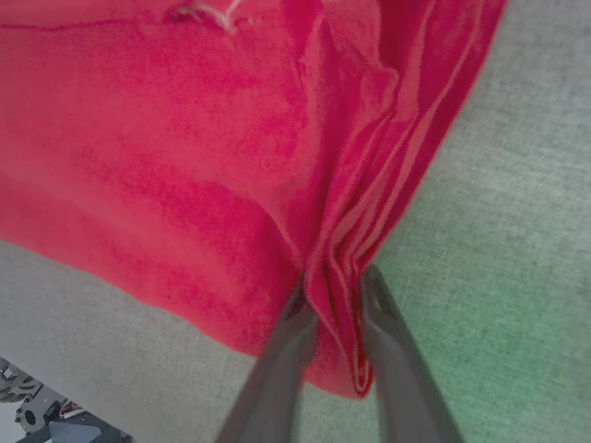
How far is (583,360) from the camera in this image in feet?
0.261

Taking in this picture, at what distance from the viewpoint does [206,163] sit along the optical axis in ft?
0.347

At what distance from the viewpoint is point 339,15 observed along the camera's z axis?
0.081 m

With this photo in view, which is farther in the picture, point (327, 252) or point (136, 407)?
point (136, 407)

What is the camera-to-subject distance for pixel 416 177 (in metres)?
0.084

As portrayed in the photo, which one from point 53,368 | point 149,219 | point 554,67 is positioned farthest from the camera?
point 53,368

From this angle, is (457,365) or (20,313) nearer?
(457,365)

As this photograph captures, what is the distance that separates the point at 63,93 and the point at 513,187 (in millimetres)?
159

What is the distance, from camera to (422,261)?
92 millimetres

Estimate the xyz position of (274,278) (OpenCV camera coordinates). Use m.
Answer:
(-0.007, 0.019, 0.104)

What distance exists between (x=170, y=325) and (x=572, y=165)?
6.05 inches

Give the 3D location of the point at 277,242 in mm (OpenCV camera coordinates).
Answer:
(-6, 7, 102)

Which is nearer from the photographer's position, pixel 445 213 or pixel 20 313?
pixel 445 213

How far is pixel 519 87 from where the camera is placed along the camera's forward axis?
7.8 centimetres

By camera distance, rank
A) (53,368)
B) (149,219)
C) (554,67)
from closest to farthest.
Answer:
1. (554,67)
2. (149,219)
3. (53,368)

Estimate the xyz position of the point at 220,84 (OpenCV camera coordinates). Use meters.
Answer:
(-0.023, -0.043, 0.099)

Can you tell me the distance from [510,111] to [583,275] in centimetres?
5.2

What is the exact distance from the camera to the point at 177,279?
120mm

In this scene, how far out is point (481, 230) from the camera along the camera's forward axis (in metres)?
0.085

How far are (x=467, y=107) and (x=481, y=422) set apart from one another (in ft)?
0.333

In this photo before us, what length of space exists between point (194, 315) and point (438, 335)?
88 millimetres

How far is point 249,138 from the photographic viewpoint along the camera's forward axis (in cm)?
9.8

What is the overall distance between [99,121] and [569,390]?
0.181m
